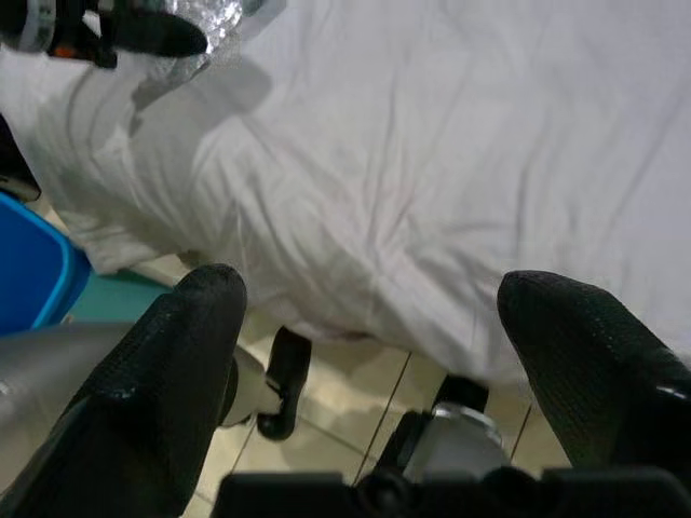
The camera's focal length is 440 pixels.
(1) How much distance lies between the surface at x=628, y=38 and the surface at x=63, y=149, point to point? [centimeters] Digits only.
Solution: 42.0
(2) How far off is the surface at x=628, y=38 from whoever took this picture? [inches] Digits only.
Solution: 9.4
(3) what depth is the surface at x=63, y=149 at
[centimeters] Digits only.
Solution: 37.0
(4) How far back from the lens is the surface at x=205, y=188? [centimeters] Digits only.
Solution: 31.6
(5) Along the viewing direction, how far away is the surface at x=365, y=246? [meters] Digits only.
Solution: 0.276
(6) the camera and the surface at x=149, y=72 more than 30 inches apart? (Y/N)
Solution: N.
